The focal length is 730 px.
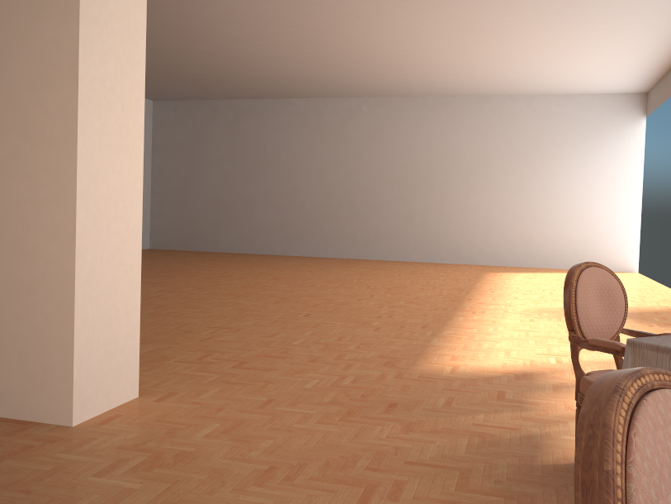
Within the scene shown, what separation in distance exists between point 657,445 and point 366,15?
10377mm

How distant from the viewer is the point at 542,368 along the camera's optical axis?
563cm

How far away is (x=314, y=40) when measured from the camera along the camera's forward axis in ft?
40.2

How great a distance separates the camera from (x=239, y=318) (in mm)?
7584

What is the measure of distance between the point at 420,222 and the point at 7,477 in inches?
606

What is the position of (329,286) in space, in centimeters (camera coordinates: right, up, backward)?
(-9, -53, -1127)

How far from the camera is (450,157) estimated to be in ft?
57.8

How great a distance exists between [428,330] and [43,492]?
491 centimetres

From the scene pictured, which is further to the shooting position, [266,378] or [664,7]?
[664,7]

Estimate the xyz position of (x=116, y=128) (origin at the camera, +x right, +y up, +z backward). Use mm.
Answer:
(-1192, 672, -3937)

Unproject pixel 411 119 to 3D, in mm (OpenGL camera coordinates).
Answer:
(1836, 3213, -17808)

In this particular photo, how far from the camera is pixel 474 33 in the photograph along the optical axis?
1154 centimetres

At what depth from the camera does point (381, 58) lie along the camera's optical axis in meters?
13.5

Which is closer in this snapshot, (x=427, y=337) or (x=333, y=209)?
(x=427, y=337)

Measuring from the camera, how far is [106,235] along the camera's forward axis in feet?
12.8

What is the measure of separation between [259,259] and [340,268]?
8.76ft

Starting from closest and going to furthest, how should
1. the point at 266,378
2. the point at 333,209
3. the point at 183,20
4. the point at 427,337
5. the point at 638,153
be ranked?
1. the point at 266,378
2. the point at 427,337
3. the point at 183,20
4. the point at 638,153
5. the point at 333,209

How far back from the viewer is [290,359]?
18.3ft

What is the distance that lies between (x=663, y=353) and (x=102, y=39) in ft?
9.88

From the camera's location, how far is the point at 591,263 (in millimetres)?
3517

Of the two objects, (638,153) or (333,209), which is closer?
(638,153)

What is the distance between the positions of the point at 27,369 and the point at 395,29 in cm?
903

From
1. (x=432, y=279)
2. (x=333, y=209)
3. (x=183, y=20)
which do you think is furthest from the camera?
(x=333, y=209)
